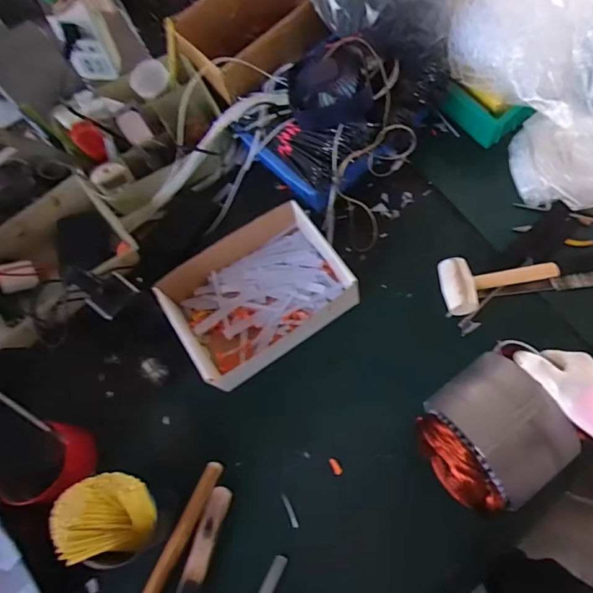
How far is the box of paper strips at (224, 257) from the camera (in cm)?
67.6
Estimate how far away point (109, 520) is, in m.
0.51
